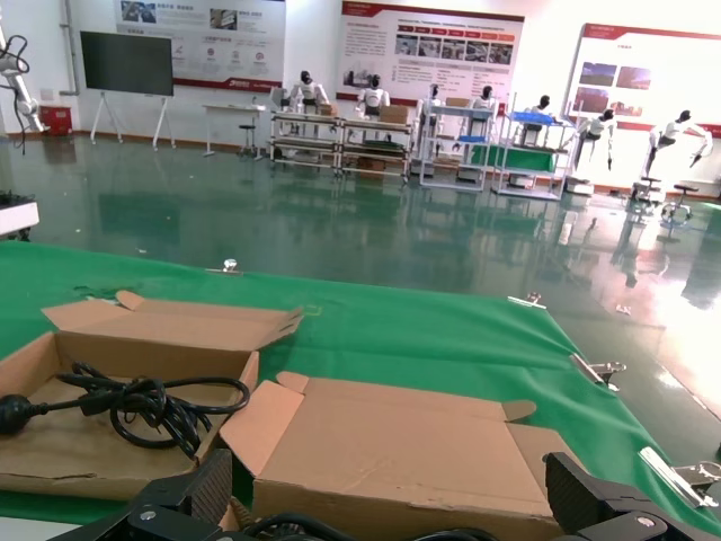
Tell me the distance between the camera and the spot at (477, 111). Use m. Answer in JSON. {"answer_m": 5.26}
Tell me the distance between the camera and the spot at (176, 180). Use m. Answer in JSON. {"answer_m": 4.78}
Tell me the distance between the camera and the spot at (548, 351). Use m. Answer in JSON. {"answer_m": 0.67}
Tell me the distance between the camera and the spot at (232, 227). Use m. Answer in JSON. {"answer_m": 3.65}
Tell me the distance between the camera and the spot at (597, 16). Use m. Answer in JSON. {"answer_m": 5.55}
